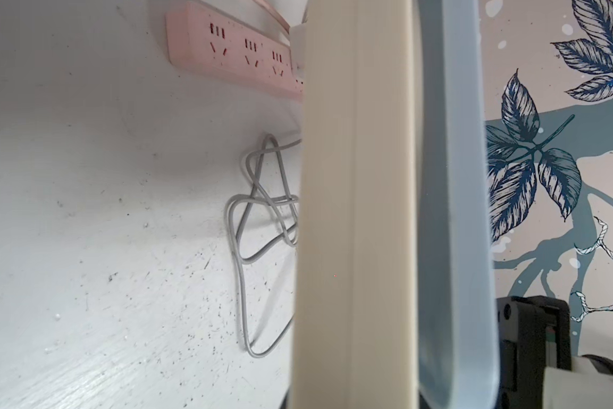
- The pink power strip — how wide is it in reality, in inches? Just the number.
= 2.0
- So how far away from us is the pink power strip in this picture, in inches? Just the number.
= 11.5
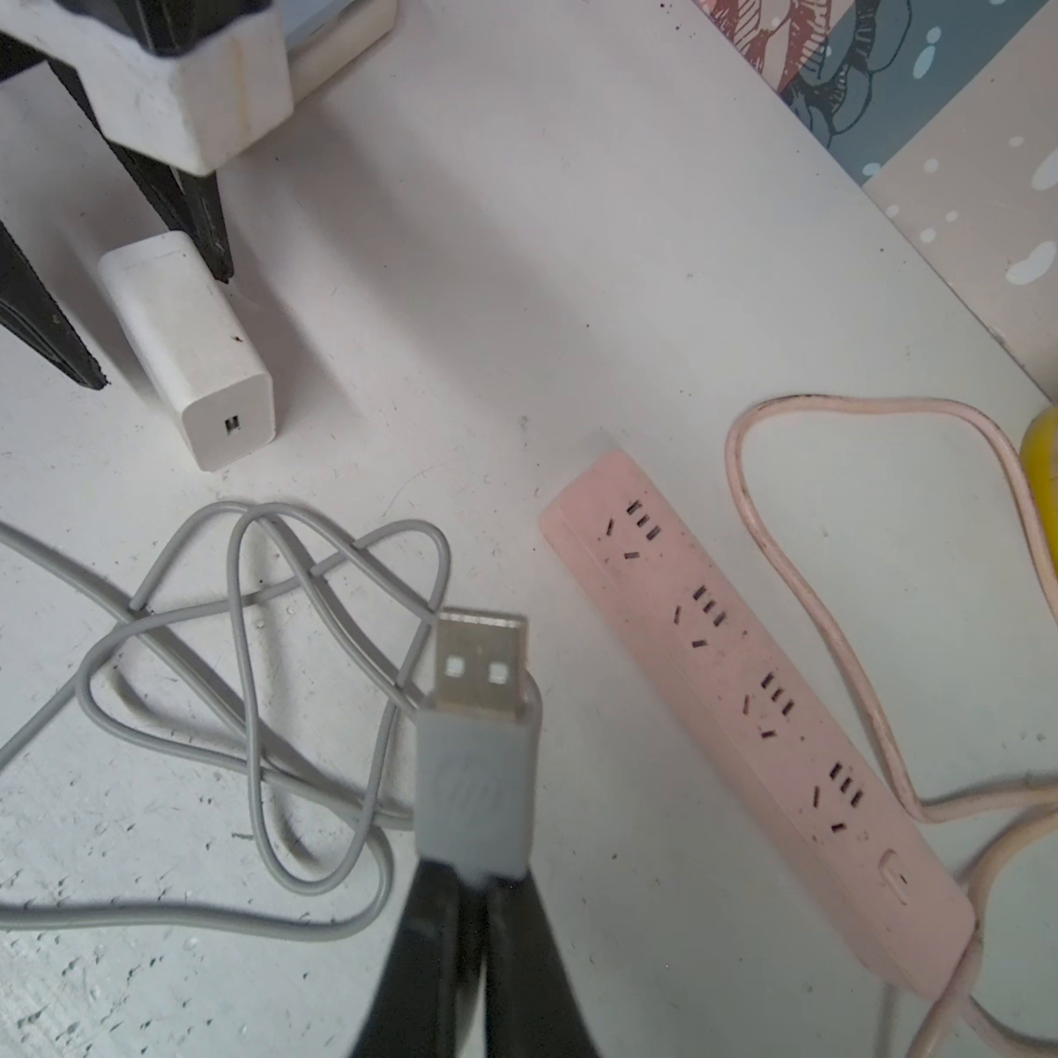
- The white charger cube — how wide is it in reality, in inches? Just the number.
= 1.3
- So how far away from us is the white charger cube in this picture, in inches? Just the number.
= 7.4
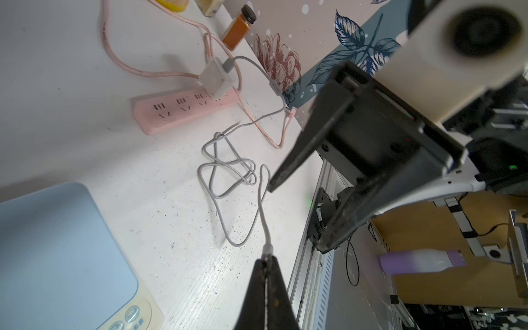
- So how far away from us is the pink power strip in this picture, in inches? Just the number.
= 11.3
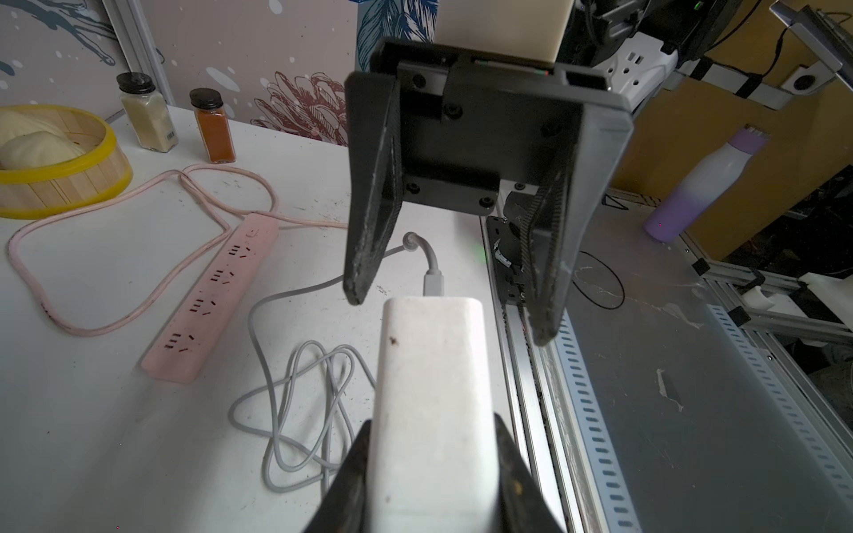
- So how far away from us is the pink power strip in this picture, in inches? Just the number.
= 12.2
